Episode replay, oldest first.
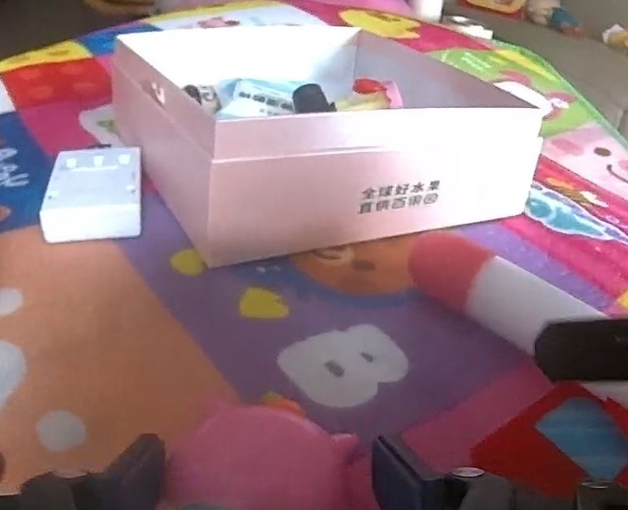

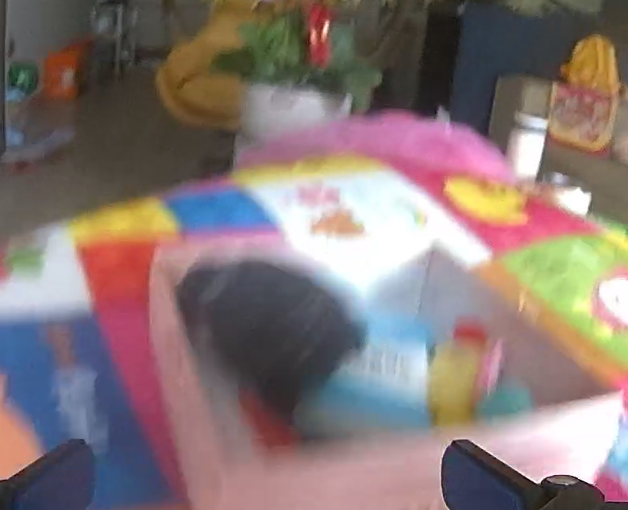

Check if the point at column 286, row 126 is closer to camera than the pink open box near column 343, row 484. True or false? false
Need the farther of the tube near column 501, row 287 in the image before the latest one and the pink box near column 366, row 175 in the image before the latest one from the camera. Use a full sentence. In terms of distance to the camera, between the tube near column 501, row 287 in the image before the latest one and the pink box near column 366, row 175 in the image before the latest one the larger belongs to the pink box.
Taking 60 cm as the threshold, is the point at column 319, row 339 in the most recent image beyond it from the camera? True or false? false
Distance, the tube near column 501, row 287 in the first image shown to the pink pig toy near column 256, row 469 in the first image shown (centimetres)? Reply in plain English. Straight-line distance, the tube near column 501, row 287 in the first image shown to the pink pig toy near column 256, row 469 in the first image shown: 13.3 cm.
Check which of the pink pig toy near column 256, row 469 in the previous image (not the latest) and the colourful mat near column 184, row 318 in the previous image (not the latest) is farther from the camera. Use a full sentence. Between the pink pig toy near column 256, row 469 in the previous image (not the latest) and the colourful mat near column 184, row 318 in the previous image (not the latest), the more distant from the lens is the colourful mat.
